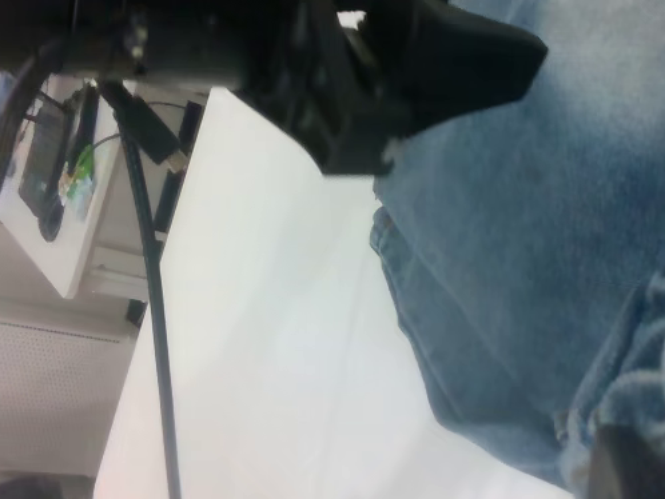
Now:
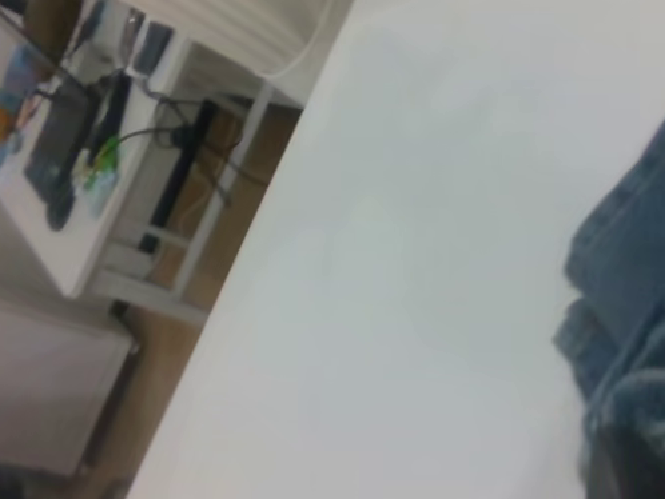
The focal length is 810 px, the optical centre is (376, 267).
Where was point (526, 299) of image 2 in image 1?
[352, 213]
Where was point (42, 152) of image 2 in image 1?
[31, 171]
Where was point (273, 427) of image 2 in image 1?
[200, 357]
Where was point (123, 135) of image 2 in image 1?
[96, 142]
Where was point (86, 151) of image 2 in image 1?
[66, 163]
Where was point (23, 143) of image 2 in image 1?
[16, 166]
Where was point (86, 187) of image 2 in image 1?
[69, 196]
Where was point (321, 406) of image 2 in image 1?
[230, 331]
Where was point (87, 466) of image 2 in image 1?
hidden
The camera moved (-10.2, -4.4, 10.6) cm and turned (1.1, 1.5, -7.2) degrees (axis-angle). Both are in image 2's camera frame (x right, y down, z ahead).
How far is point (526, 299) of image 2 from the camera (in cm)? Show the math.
Same point in image 1: (352, 213)
Lens distortion: small
With the camera's turn undone = (352, 213) rotated by (-1.1, -1.5, 7.2) degrees = (337, 225)
Disparity in x = 337 − 526 = -189 px
Pixels from centre = 337 − 376 = -39 px
Depth = (focal length × move right − pixels from centre × move ahead) / disparity = (810 × (-10.2) − (-39) × 10.6) / (-189) = (-8262 − (-413.4)) / (-189) = -7848.6 / (-189) = 41.5 cm
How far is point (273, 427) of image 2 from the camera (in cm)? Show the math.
Same point in image 1: (200, 357)
Lens distortion: small
With the camera's turn undone = (200, 357) rotated by (-1.1, -1.5, 7.2) degrees = (166, 349)
Disparity in x = 166 − 273 = -107 px
Pixels from centre = 166 − 376 = -210 px
Depth = (focal length × move right − pixels from centre × move ahead) / disparity = (810 × (-10.2) − (-210) × 10.6) / (-107) = (-8262 − (-2226)) / (-107) = -6036 / (-107) = 56.4 cm
